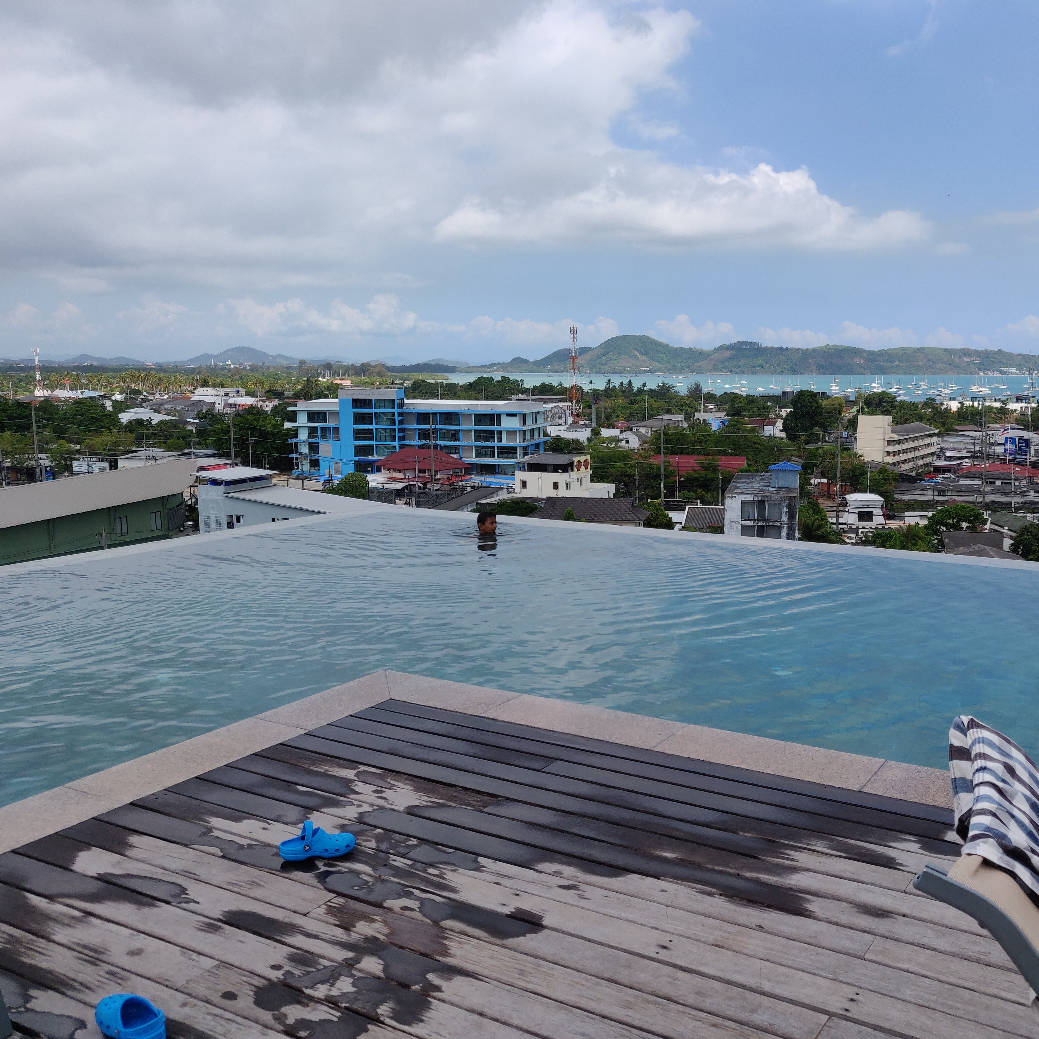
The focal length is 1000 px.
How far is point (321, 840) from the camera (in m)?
2.997
